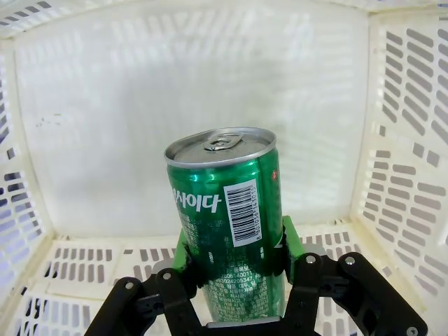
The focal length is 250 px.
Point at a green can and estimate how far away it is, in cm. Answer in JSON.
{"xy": [222, 171], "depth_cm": 10.0}
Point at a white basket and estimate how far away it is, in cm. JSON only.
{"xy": [109, 80], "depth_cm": 19.9}
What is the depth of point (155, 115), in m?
0.216
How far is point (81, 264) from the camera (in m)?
0.223
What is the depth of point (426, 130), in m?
0.152
